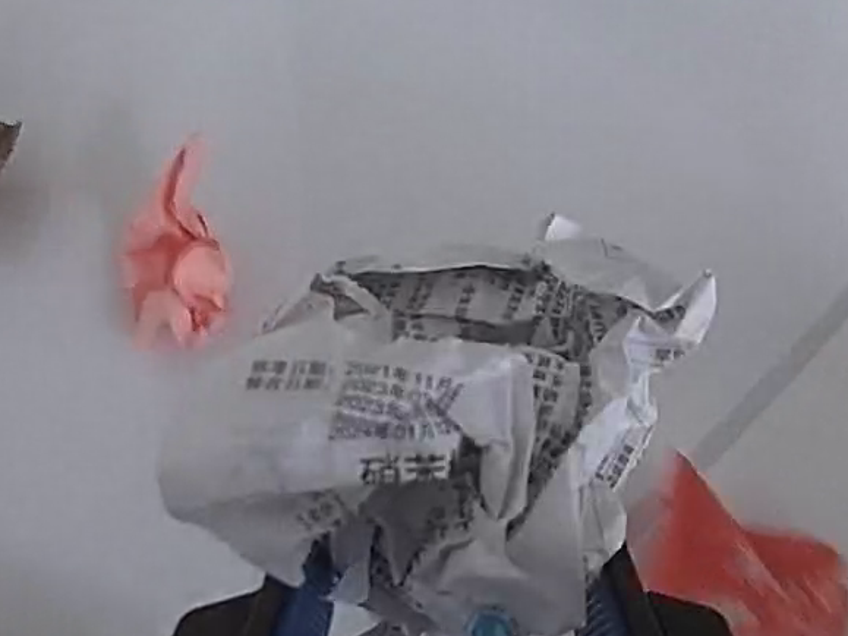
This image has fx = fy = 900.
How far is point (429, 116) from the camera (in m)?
0.29
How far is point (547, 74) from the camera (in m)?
0.31
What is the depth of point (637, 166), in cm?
29.2
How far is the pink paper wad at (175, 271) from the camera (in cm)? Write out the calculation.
Real size ≈ 4.6 cm
Edges: (156, 185), (192, 347)
Size in the image = √((192 − 156)² + (347 − 185)²) = 166 px
Distance = focal length × real size / size in the image = 900 × 4.6 / 166 = 24.9 cm
